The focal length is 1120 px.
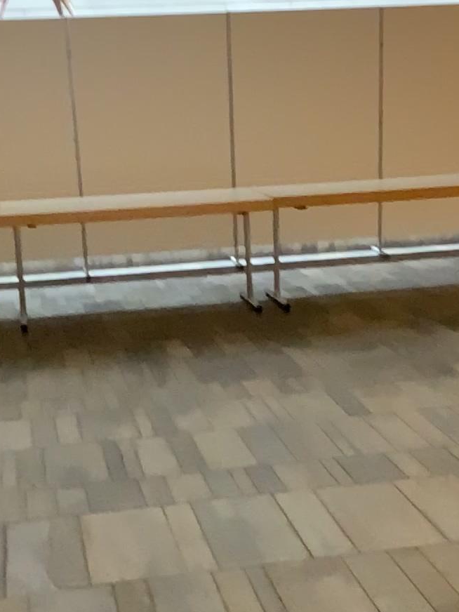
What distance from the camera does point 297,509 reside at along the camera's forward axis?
391cm

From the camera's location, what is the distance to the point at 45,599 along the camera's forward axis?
3281 mm

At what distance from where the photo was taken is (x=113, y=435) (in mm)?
4811

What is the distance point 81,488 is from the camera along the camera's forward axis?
13.8ft
